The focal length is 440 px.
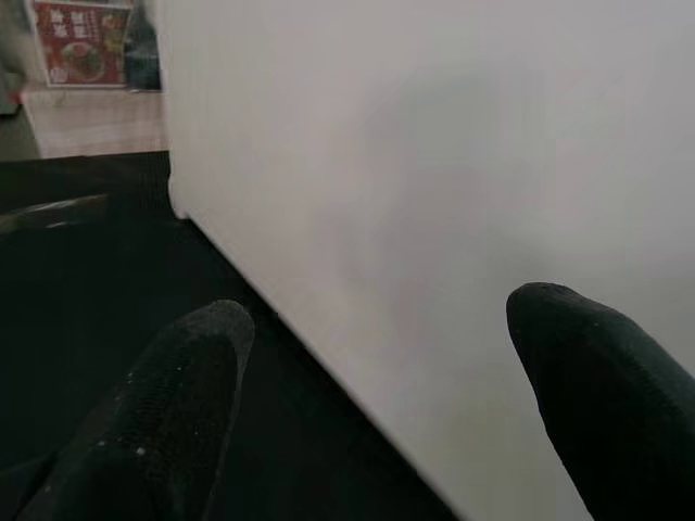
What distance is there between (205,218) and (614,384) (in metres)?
0.428

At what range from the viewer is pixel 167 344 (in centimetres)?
7.4

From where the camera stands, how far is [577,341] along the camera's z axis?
0.076 metres

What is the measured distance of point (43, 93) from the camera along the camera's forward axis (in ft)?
3.321

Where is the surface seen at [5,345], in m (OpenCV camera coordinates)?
(-0.239, 0.058, 0.301)

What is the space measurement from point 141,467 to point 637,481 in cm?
6.8

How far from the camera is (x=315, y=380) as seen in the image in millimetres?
276

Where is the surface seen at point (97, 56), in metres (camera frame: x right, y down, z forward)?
(-0.613, -0.489, 1.046)

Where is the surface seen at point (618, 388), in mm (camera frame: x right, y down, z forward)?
(40, 19, 67)

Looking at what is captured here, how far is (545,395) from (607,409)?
16mm

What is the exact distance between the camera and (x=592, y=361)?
2.83 inches

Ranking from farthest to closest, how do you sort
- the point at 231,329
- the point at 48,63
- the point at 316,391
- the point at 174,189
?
the point at 48,63 → the point at 174,189 → the point at 316,391 → the point at 231,329

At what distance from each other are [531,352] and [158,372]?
0.069 m

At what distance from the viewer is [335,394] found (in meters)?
0.268

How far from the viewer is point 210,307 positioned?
0.299 feet

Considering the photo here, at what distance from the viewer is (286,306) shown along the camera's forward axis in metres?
0.336

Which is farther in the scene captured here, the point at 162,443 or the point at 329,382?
the point at 329,382

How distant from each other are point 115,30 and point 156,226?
2.782 ft

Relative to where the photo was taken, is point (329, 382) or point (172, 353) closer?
point (172, 353)

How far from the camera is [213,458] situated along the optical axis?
0.071m

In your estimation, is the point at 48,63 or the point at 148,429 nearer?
the point at 148,429

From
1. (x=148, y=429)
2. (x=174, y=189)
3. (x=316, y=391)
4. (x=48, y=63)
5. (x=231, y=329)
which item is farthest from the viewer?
(x=48, y=63)
